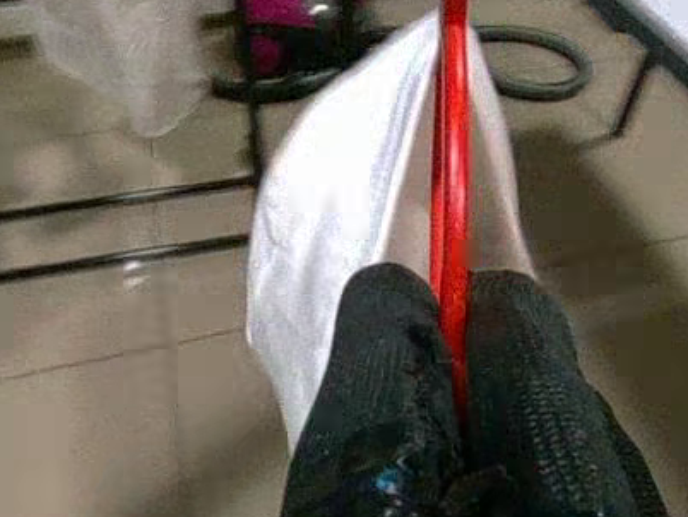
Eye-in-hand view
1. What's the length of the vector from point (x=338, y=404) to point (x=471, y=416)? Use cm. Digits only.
1.4
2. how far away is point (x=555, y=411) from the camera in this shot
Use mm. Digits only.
62
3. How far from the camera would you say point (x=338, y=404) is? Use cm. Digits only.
6.7
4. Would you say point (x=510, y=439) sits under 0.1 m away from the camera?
Yes
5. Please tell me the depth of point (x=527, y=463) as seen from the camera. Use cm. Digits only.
6.0
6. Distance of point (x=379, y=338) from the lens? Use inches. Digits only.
2.9
